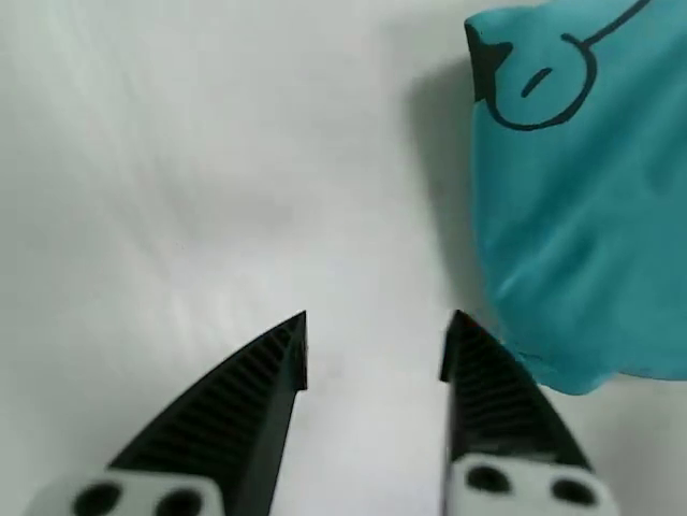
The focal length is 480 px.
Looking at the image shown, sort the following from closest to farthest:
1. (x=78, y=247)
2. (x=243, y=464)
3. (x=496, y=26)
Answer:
1. (x=243, y=464)
2. (x=496, y=26)
3. (x=78, y=247)

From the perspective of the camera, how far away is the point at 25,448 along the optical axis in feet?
0.772

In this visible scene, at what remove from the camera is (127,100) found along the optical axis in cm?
19.0

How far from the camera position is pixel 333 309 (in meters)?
0.208

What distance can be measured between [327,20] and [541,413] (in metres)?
0.151

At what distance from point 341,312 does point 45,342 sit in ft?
0.443

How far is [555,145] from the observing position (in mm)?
176

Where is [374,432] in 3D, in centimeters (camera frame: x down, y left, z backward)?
(8.1, -1.5, -22.5)

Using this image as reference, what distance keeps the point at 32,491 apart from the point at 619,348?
279 millimetres

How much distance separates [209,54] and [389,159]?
79mm

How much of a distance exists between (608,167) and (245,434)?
158 millimetres

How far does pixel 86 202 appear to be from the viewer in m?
0.201

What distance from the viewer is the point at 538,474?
0.077 m

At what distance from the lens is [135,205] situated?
0.657ft

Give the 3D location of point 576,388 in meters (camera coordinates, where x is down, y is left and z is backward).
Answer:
(0.050, -0.091, -0.189)

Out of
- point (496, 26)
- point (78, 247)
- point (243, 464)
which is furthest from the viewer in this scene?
point (78, 247)

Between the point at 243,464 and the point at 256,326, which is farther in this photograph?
the point at 256,326

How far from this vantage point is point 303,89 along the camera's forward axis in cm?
18.6

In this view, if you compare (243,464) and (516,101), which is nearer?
(243,464)

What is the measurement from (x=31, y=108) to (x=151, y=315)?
96 mm

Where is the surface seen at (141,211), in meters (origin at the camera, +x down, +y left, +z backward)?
(-0.019, 0.083, -0.201)

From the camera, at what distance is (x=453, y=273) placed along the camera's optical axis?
0.664ft

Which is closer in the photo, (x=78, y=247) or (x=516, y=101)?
(x=516, y=101)
